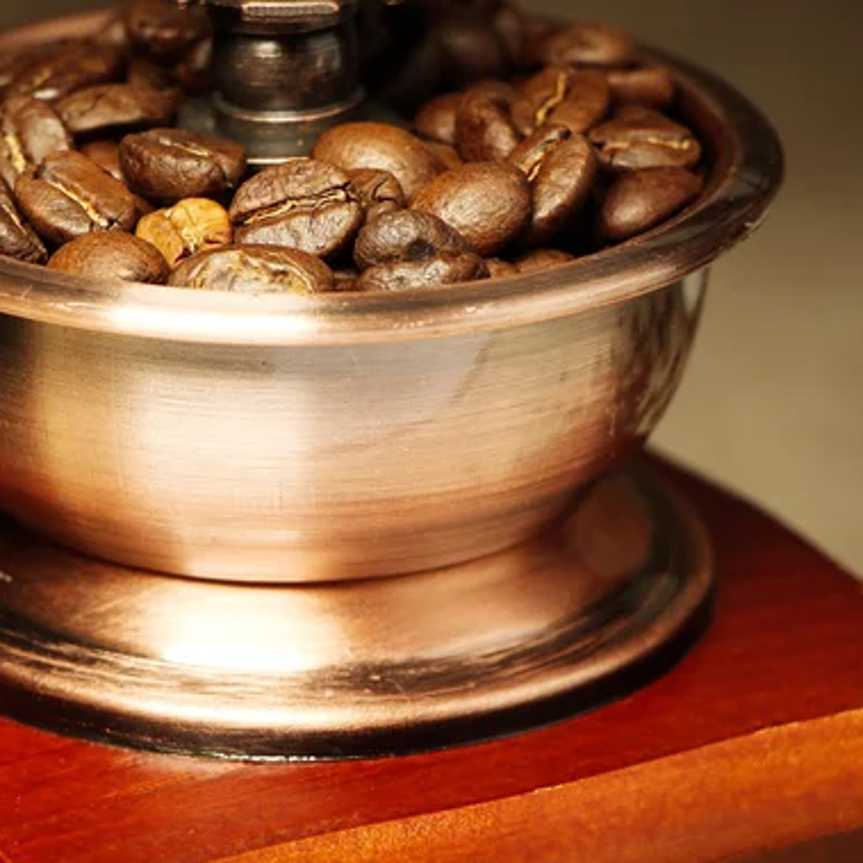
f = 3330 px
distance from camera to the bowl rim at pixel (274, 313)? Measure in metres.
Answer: around 0.236 m
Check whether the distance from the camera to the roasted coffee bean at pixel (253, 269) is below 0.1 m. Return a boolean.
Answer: false
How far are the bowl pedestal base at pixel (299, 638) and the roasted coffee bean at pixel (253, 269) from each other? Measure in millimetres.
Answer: around 31 mm
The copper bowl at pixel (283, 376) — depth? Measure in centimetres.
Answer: around 24.3 cm
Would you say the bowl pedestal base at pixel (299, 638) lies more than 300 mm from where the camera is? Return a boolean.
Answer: false
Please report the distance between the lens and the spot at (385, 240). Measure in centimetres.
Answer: around 25.2 cm
